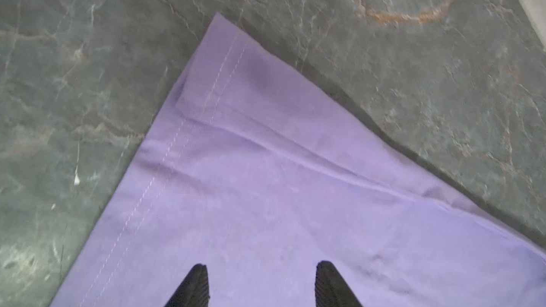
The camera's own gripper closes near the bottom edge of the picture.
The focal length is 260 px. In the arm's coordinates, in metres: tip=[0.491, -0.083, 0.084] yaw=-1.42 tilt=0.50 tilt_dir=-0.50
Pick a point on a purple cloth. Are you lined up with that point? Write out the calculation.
Purple cloth: at (261, 186)
Spot straight below the gripper: (226, 216)
Offset right in the image ≈ 0.023 m
Offset up in the image ≈ 0.016 m
Image right, in the arm's axes = (cos(yaw), sin(yaw)) = (cos(-1.42), sin(-1.42)) = (0.150, -0.989)
Image up, in the arm's axes = (-sin(yaw), cos(yaw)) = (0.989, 0.150)
Move = offset right × image right + offset up × image up = 0.023 × (0.150, -0.989) + 0.016 × (0.989, 0.150) = (0.019, -0.020) m
New position = tip + move = (0.491, -0.083) + (0.019, -0.020) = (0.510, -0.103) m
Distance to move = √(0.019² + (-0.020)²) = 0.028 m
Lined up (within 0.02 m)? 0.028 ≥ 0.02, so no
